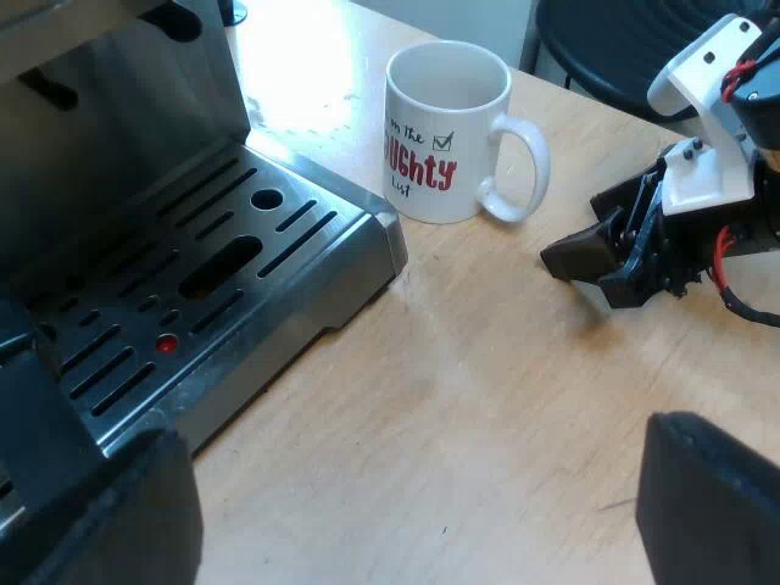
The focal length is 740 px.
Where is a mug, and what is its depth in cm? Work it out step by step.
Position in the image: (445, 128)
Opposite edges: (466, 43), (466, 218)
Size in pixels = 218 - 43 = 175 px
Real size ≈ 11.5 cm
Distance = focal length · real size / size in pixels = 740 · 11.5 / 175 = 48.6 cm
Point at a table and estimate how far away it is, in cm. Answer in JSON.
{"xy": [488, 402], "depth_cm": 41.7}
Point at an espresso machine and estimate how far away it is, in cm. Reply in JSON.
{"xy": [110, 110], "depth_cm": 38.5}
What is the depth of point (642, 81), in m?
1.01
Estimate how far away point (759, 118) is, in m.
0.30
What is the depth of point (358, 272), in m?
0.43
